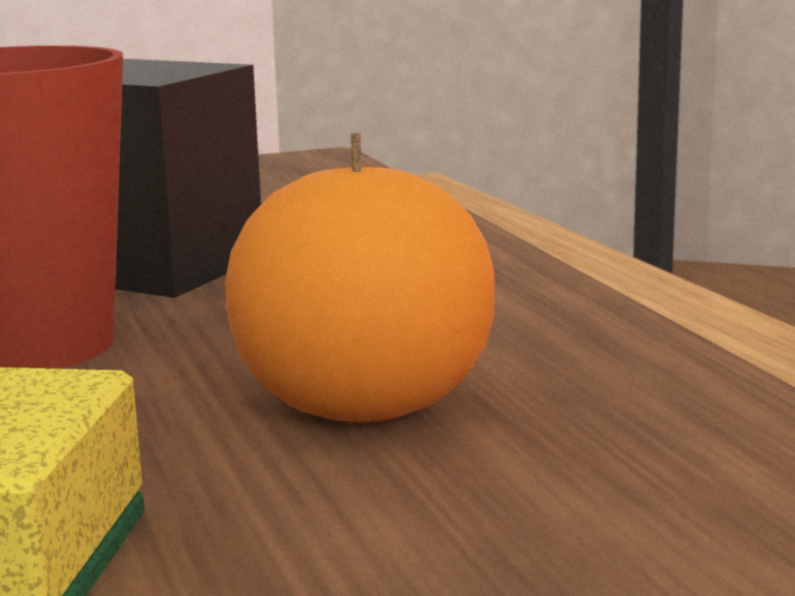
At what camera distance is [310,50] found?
313.0 cm

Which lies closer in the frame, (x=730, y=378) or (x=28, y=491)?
(x=28, y=491)

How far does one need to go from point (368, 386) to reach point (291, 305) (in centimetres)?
2.8

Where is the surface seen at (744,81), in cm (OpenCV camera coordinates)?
(73.6, -45.9, 283.4)

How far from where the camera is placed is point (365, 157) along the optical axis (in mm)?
721

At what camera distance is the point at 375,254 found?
0.333 m

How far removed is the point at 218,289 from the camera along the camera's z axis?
49.3 cm

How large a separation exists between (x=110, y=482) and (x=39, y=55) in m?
0.198

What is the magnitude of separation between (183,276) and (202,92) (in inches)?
2.64

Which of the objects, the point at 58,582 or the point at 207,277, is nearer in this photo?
the point at 58,582

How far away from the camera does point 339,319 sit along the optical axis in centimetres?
33.1

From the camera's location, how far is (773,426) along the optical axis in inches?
14.11

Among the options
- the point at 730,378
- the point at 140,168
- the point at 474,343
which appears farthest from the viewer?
the point at 140,168

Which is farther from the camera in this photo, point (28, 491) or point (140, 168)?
point (140, 168)

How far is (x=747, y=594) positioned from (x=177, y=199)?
0.270 meters

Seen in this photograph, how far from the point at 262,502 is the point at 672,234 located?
238.7cm

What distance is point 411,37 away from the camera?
9.983ft

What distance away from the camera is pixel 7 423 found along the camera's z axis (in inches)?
10.94

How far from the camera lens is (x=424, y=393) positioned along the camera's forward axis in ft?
1.142

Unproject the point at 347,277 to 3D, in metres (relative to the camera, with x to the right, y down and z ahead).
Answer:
(-0.012, -0.005, 0.331)

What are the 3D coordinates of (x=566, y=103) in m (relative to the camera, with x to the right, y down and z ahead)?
(0.376, -0.431, 2.971)

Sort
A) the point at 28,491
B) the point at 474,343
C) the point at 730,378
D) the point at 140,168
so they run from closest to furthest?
1. the point at 28,491
2. the point at 474,343
3. the point at 730,378
4. the point at 140,168

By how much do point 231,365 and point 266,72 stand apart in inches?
21.97
